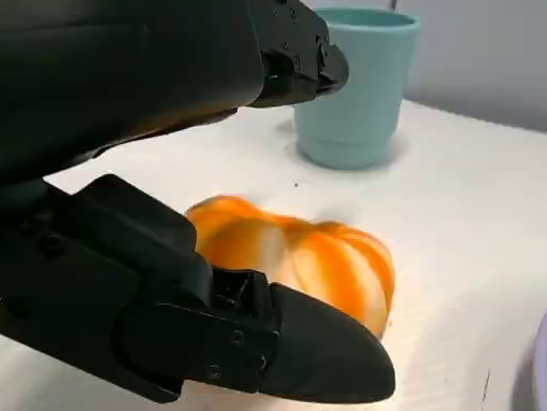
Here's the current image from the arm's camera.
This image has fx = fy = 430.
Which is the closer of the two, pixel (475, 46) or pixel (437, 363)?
Pixel (437, 363).

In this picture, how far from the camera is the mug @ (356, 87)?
The depth is 265 mm.

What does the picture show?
A black gripper reaches over a pale surface toward a segmented orange-and-white object, with a teal cup behind it and the edge of a light purple item at the right.

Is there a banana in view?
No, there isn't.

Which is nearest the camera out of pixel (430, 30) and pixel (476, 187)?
pixel (476, 187)

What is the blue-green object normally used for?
Holding drinks

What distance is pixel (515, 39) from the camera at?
Pixel (515, 39) sits about 361 mm away.

